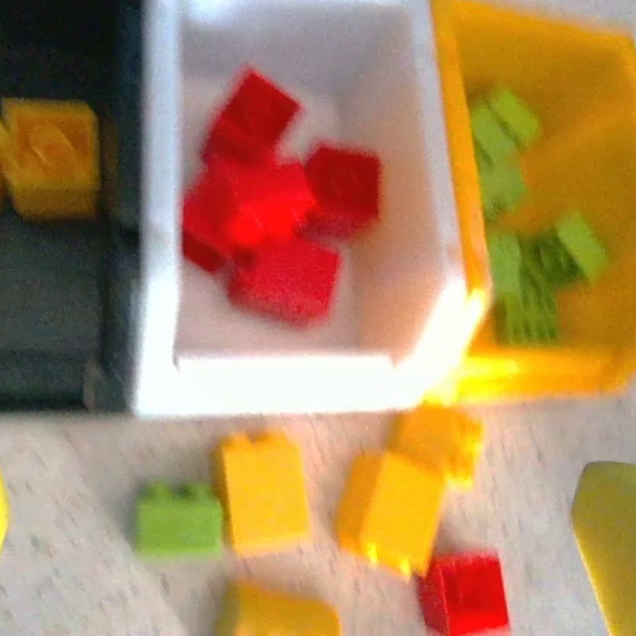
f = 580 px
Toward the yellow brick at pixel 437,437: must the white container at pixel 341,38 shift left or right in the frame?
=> right
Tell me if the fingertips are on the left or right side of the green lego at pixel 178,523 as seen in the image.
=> right
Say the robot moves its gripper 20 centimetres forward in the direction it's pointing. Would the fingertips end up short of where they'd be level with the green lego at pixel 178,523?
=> no
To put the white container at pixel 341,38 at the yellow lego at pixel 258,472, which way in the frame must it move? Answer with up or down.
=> down
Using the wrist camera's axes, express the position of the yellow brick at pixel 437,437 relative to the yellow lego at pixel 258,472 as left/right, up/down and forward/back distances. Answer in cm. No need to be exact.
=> 8 right, then 0 up, then 3 forward
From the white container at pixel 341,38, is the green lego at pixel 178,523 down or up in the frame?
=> down
